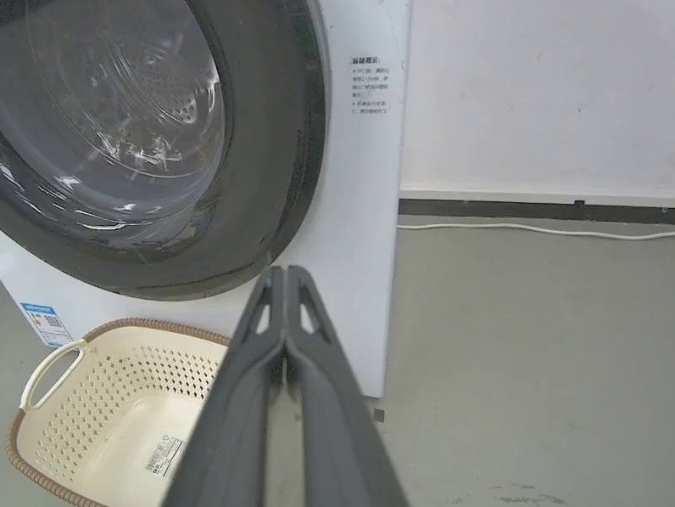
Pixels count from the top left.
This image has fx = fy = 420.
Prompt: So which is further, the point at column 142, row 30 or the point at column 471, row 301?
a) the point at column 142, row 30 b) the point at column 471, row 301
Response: b) the point at column 471, row 301

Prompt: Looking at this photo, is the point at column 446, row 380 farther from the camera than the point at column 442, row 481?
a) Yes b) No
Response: a) Yes

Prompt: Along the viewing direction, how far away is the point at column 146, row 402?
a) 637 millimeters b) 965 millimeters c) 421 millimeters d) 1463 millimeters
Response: a) 637 millimeters

